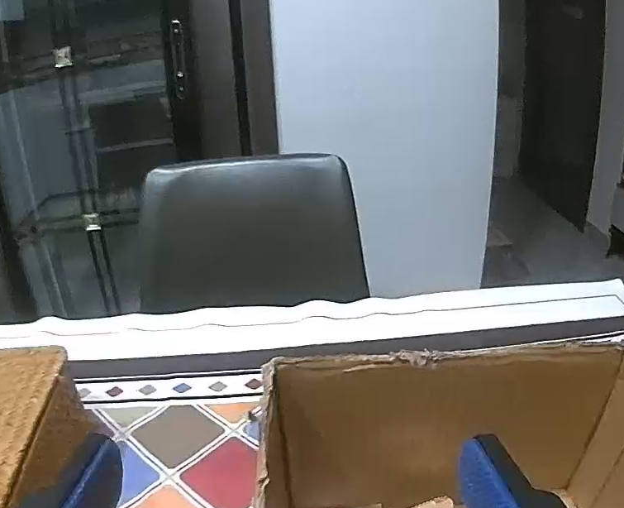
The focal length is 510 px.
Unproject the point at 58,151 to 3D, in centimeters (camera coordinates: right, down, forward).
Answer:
(-75.8, -32.4, 138.1)

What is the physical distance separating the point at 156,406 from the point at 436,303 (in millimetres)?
360

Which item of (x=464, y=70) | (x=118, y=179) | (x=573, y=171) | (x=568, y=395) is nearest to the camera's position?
(x=568, y=395)

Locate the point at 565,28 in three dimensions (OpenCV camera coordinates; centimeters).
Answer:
(152.8, -138.9, 258.7)

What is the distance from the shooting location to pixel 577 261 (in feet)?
7.619

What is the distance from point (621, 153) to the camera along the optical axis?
87.29 inches

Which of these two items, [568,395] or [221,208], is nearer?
[568,395]

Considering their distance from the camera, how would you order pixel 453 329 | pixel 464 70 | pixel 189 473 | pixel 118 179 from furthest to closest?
pixel 118 179 → pixel 464 70 → pixel 453 329 → pixel 189 473

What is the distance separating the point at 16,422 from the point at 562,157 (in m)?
3.185

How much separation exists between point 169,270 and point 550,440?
2.312ft

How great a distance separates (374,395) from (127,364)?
347mm

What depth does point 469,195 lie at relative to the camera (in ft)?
4.619

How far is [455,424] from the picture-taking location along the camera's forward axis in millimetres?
299

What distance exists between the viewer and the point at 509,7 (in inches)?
120.22

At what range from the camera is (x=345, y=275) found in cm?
87.9

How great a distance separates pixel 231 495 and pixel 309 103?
1072mm

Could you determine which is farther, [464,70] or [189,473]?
[464,70]

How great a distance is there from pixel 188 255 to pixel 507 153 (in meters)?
3.121

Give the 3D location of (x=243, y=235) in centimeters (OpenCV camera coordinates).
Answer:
(-11.7, -3.3, 86.9)

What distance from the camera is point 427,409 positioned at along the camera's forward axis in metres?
0.293

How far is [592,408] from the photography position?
298mm

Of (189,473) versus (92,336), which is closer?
(189,473)

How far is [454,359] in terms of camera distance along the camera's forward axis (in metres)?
0.281
